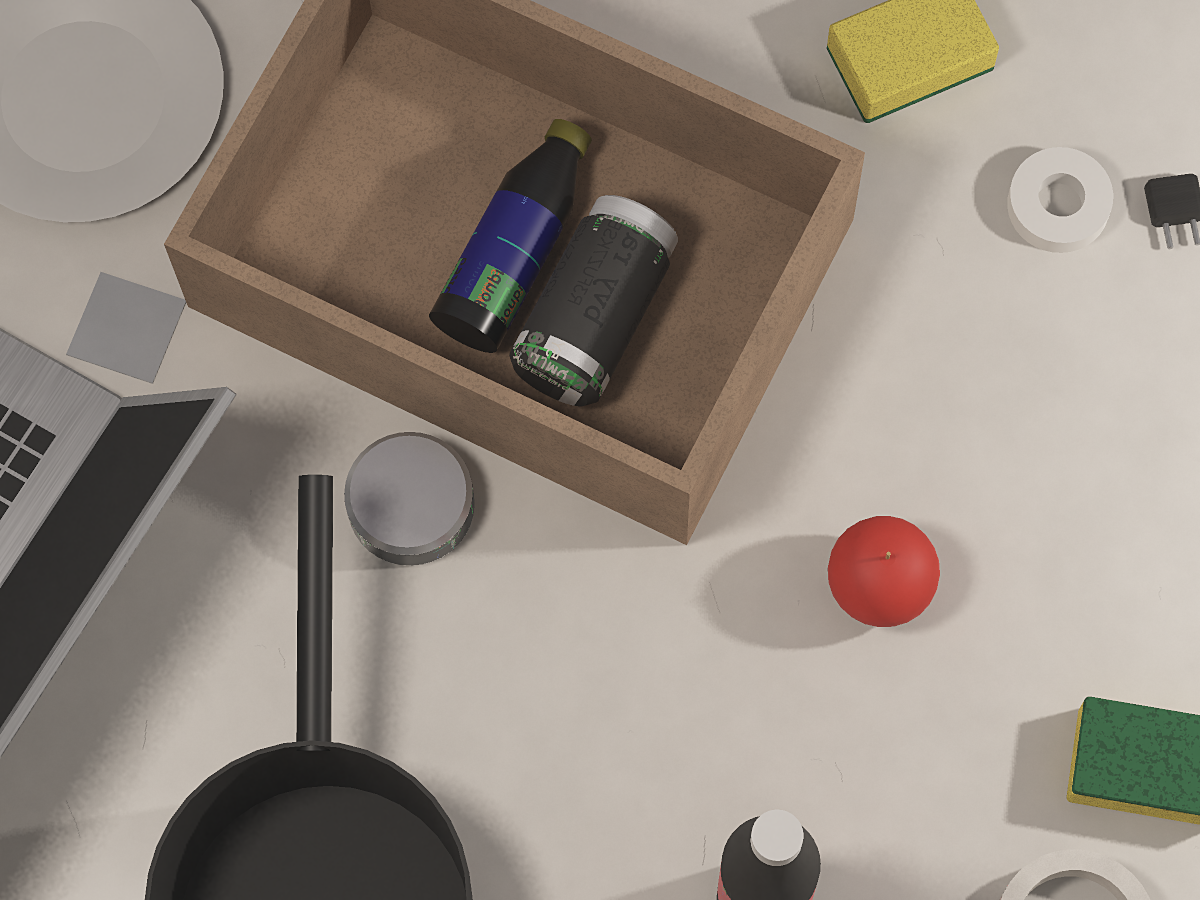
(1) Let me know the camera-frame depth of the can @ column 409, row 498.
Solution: About 7.1 ft from the camera.
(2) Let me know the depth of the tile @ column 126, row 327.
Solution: About 7.3 ft from the camera.
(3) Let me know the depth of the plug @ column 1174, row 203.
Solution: About 7.3 ft from the camera.
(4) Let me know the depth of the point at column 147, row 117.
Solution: About 7.4 ft from the camera.
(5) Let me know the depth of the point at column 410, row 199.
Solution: About 7.4 ft from the camera.
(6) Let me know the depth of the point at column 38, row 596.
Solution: About 6.8 ft from the camera.
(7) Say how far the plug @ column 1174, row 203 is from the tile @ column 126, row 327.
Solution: Straight line: 2.4 ft.
